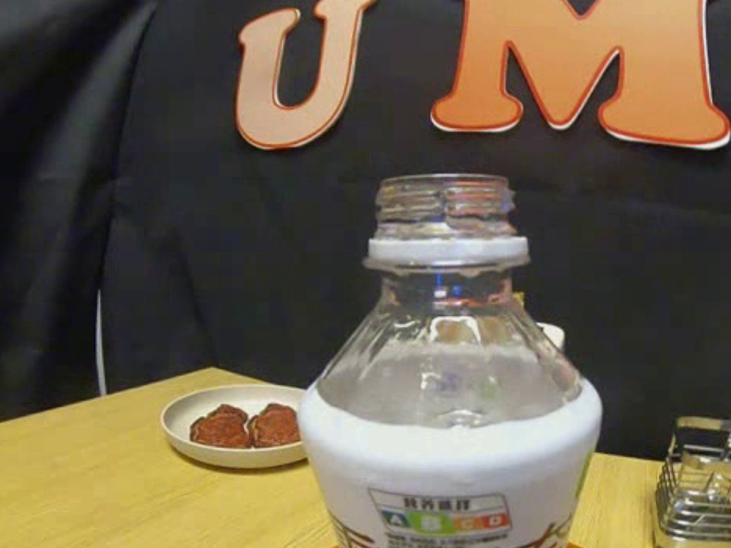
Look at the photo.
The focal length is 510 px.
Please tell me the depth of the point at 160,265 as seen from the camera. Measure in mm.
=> Somewhere near 854 millimeters.
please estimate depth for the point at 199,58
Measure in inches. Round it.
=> Maybe 32 inches.
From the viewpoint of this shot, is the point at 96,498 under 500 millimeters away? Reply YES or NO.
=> YES
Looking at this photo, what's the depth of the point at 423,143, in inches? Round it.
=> Roughly 22 inches from the viewpoint.
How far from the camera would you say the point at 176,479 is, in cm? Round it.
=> About 39 centimeters.
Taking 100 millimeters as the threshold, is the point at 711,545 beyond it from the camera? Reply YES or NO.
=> YES
